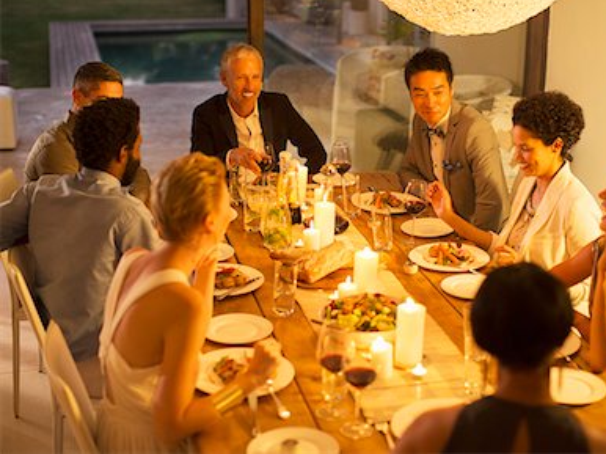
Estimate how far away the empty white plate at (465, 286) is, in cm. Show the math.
Endpoints: (440, 284), (480, 284)
True size ~ 13.0 cm
Size in the image = 480 - 440 = 40 px
Focal length ~ 1040 px
Distance = focal length * true size / size in the image = 1040 * 13.0 / 40 = 338.0 cm
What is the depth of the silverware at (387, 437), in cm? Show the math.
Endpoints: (379, 421), (391, 450)
True size ~ 7.2 cm
Size in the image = sqrt((391 - 379)**2 + (450 - 421)**2) = 31 px
Distance = focal length * true size / size in the image = 1040 * 7.2 / 31 = 241.5 cm
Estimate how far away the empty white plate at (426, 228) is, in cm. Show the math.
Endpoints: (400, 228), (452, 229)
True size ~ 19.7 cm
Size in the image = sqrt((452 - 400)**2 + (229 - 228)**2) = 52 px
Distance = focal length * true size / size in the image = 1040 * 19.7 / 52 = 394.0 cm
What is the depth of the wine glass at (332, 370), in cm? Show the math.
Endpoints: (334, 325), (331, 419)
True size ~ 21.4 cm
Size in the image = sqrt((334 - 331)**2 + (419 - 325)**2) = 94 px
Distance = focal length * true size / size in the image = 1040 * 21.4 / 94 = 236.8 cm
